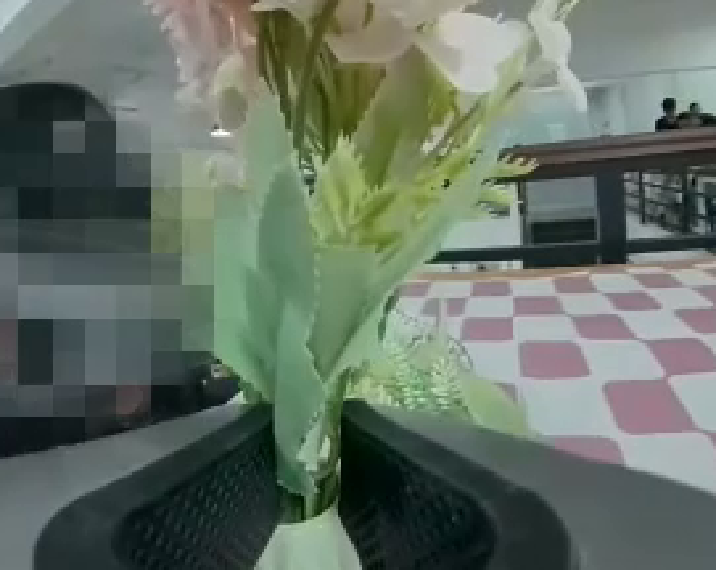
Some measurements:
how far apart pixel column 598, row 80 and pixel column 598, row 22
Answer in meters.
0.74 meters
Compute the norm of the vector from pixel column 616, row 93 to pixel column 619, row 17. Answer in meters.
0.96 meters
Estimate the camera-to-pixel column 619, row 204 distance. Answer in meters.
0.74 meters
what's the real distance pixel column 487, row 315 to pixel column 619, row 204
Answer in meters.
0.46 meters
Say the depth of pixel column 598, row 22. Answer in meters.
3.98 meters
